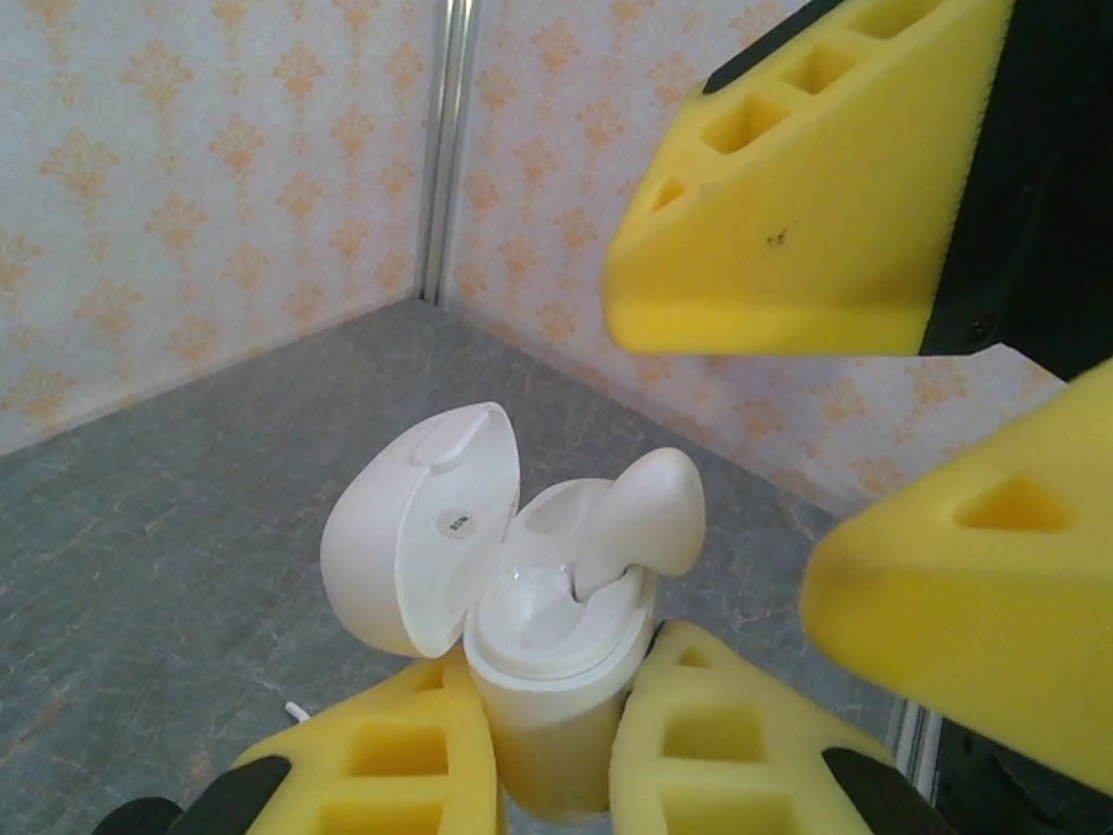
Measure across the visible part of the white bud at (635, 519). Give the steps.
Actual size: about 1.5 cm
Endpoints: (585, 533), (704, 502)
Apparent size = sqrt((704 - 585)^2 + (533 - 502)^2) = 123 px
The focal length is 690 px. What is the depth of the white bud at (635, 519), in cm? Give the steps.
Depth = focal length * actual size / apparent size = 690 * 1.5 / 123 = 8.4 cm
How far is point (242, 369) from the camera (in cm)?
73.1
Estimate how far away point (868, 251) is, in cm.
9.9
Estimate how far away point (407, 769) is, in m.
0.07
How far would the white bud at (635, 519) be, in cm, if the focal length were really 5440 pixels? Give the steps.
Depth = focal length * actual size / apparent size = 5440 * 1.5 / 123 = 66.3 cm
